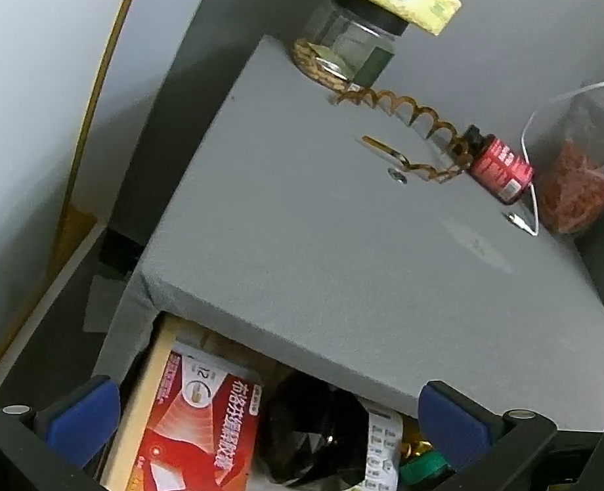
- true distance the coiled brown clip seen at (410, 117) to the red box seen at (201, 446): 404 mm
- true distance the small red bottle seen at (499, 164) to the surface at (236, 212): 334 mm
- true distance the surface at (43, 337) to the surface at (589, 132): 684 mm
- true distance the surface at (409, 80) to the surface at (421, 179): 166 mm
